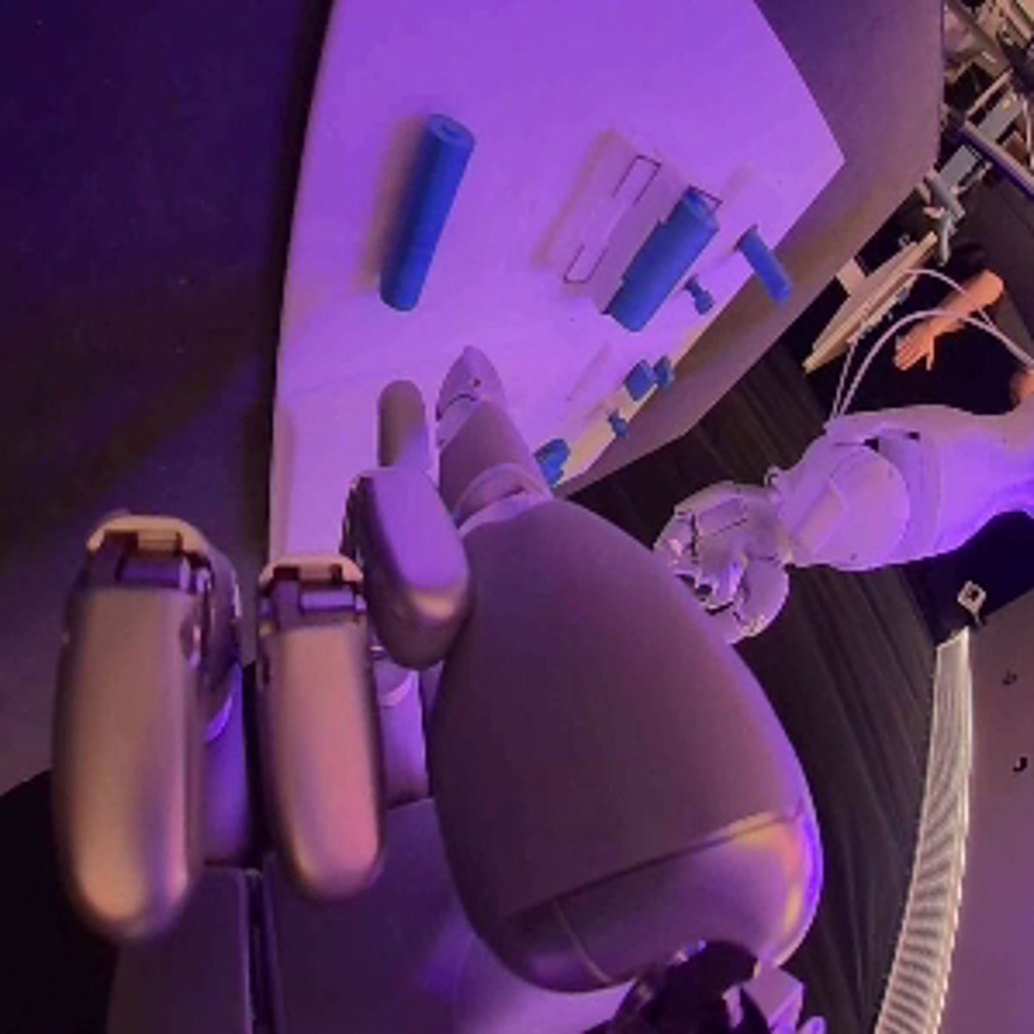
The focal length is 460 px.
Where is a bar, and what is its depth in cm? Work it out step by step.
Location: (427, 205)
Opposite edges: (392, 304), (454, 121)
Size in pixels = √((454 - 392)² + (304 - 121)²) = 193 px
Physical size ≈ 4.9 cm
Distance = focal length × physical size / size in pixels = 460 × 4.9 / 193 = 11.7 cm
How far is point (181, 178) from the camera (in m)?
0.08
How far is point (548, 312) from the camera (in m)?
0.23
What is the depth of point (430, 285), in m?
0.16
